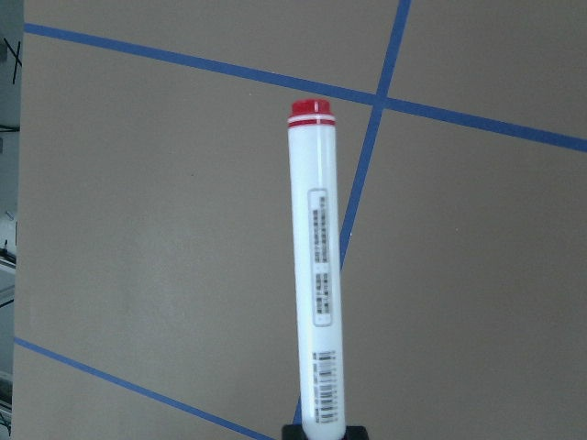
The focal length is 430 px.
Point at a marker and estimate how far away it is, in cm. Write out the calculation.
Pixel: (310, 132)
Edge pixels: (294, 270), (338, 268)
Apparent size = √((338 - 294)² + (270 - 268)²) = 44 px
Actual size ≈ 1.4 cm
Depth = focal length × actual size / apparent size = 430 × 1.4 / 44 = 13.7 cm
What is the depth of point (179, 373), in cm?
51.5
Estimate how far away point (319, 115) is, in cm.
12.4
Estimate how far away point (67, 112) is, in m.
0.47
